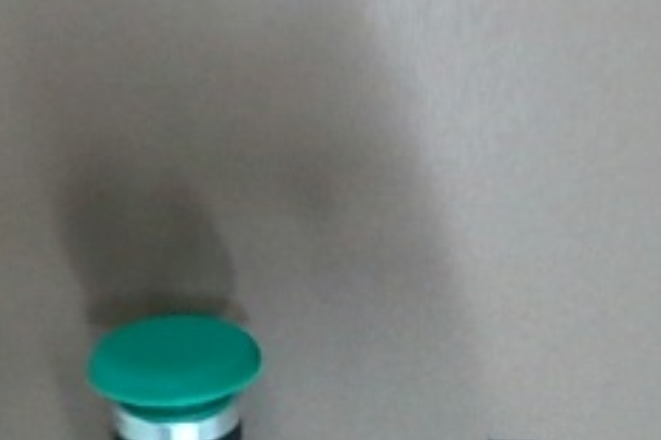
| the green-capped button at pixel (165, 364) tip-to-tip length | 3.8 cm |
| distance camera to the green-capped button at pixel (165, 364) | 24.3 cm |
